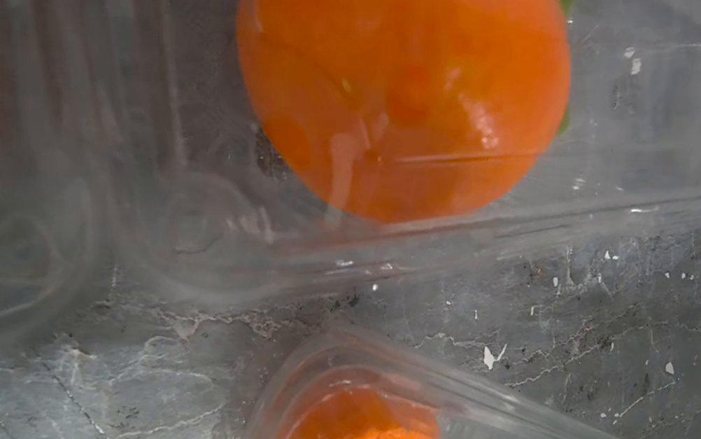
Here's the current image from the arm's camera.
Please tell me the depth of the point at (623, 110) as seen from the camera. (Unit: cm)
Approx. 19.8 centimetres.
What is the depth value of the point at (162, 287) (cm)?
Approx. 12.9 centimetres.
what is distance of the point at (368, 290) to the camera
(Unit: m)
Approx. 0.156 metres.
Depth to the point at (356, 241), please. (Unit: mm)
Approx. 153 millimetres.
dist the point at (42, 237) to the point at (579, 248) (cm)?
Approx. 19.0 centimetres.
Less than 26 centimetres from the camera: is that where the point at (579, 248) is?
Yes.
